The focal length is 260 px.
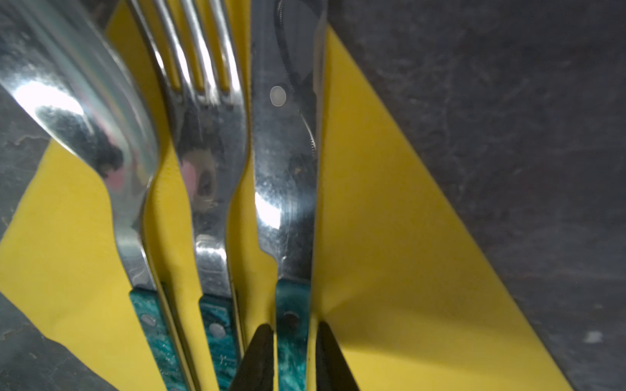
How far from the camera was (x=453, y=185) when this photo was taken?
0.227 feet

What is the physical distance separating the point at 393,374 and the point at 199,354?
0.082m

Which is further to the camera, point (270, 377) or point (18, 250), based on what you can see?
point (18, 250)

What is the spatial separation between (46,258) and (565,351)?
199mm

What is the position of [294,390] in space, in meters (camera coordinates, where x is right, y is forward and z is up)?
(-0.008, 0.101, -0.072)

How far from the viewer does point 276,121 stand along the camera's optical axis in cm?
6.4

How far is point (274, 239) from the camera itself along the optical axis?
0.077 meters

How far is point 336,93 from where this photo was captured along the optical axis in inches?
2.48

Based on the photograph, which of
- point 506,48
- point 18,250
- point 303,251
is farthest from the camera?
point 18,250

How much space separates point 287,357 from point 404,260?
5.4cm

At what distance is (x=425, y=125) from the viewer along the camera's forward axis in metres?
0.064

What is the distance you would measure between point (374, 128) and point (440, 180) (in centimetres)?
2.1

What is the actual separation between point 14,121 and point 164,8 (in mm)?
77

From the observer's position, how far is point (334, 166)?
0.070 m

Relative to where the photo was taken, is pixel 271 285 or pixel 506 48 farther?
pixel 271 285

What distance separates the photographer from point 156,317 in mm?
93

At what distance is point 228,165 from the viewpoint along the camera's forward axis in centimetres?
7.1

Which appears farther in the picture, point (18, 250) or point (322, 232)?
point (18, 250)

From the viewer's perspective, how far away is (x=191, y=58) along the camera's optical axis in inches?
2.43

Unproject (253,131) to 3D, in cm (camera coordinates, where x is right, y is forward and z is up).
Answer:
(-1.6, 6.6, 1.6)

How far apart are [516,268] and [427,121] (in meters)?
0.047

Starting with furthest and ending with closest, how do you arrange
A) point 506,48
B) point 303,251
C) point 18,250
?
point 18,250 → point 303,251 → point 506,48

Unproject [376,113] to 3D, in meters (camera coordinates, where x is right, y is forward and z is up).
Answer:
(0.015, 0.064, 0.019)
